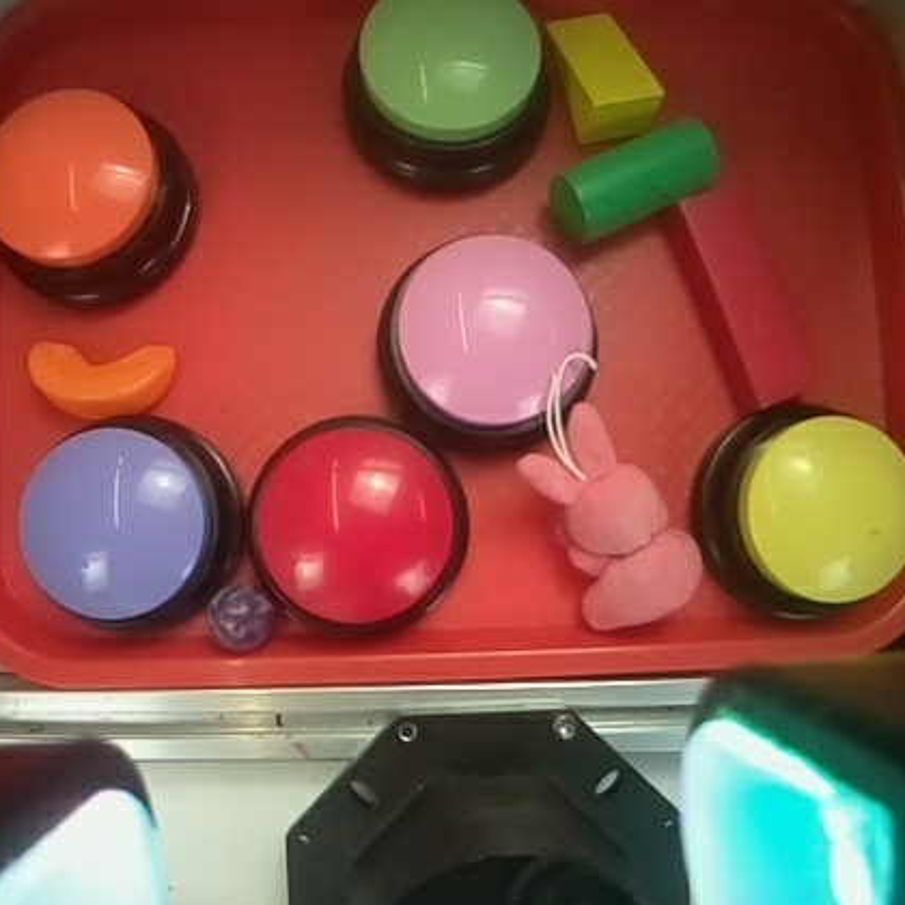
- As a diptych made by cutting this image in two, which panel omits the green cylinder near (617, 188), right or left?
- left
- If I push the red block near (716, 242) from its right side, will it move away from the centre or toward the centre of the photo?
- toward the centre
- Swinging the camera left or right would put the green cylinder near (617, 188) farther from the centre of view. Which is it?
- left
